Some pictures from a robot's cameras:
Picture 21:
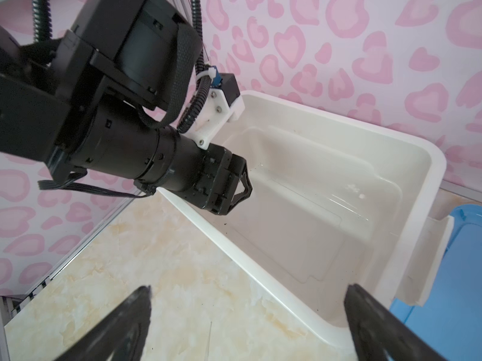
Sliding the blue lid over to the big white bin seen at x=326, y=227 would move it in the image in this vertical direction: up.
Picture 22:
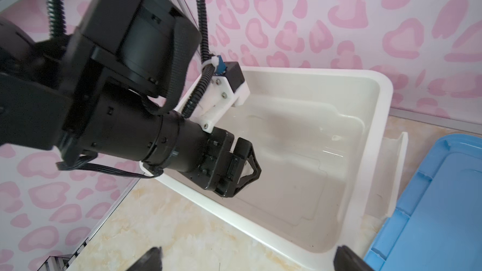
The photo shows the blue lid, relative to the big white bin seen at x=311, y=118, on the right.
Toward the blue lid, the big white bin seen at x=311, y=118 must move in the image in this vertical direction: down.
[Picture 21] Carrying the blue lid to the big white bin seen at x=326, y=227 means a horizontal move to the left in the frame.
